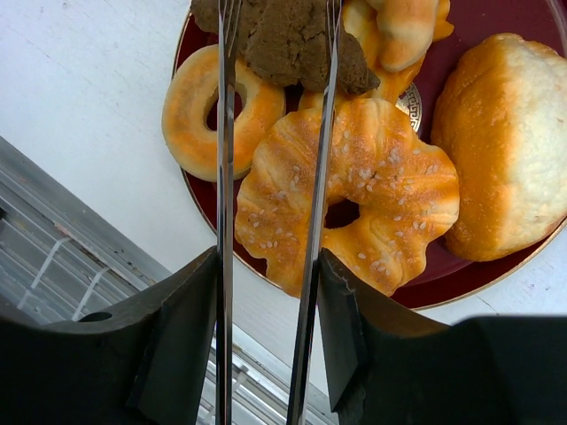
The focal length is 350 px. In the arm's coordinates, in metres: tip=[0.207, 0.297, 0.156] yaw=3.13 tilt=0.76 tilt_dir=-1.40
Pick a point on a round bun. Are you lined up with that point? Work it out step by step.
Round bun: at (500, 110)
Going straight down, the gripper lands at: (293, 226)
Gap right in the picture: about 0.119 m
Gap up in the picture: about 0.072 m
Picture right, in the arm's axes = (cos(yaw), sin(yaw)) = (cos(3.13), sin(3.13)) = (-1.000, 0.012)
Picture up, in the arm's axes = (-sin(yaw), cos(yaw)) = (-0.012, -1.000)
Move = gap right * picture right + gap up * picture up = 0.119 * (-1.000, 0.012) + 0.072 * (-0.012, -1.000) = (-0.120, -0.071) m
Target = tip + move = (0.207, 0.297) + (-0.120, -0.071) = (0.087, 0.226) m
Distance to move = sqrt((-0.120)^2 + (-0.071)^2) = 0.139 m
Lined up (within 0.02 m)? 0.139 >= 0.02, so no
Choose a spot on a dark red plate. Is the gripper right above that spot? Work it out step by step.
Dark red plate: at (449, 278)
Going straight down, the gripper lands at: (293, 226)
Gap right in the picture: about 0.117 m
Gap up in the picture: about -0.047 m
Picture right, in the arm's axes = (cos(yaw), sin(yaw)) = (cos(3.13), sin(3.13)) = (-1.000, 0.012)
Picture up, in the arm's axes = (-sin(yaw), cos(yaw)) = (-0.012, -1.000)
Move = gap right * picture right + gap up * picture up = 0.117 * (-1.000, 0.012) + (-0.047) * (-0.012, -1.000) = (-0.116, 0.048) m
Target = tip + move = (0.207, 0.297) + (-0.116, 0.048) = (0.091, 0.345) m
Distance to move = sqrt((-0.116)^2 + 0.048^2) = 0.126 m
Lined up (within 0.02 m)? 0.126 >= 0.02, so no
